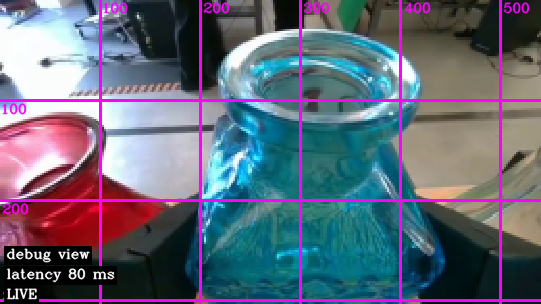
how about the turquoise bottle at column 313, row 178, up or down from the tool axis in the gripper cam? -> up
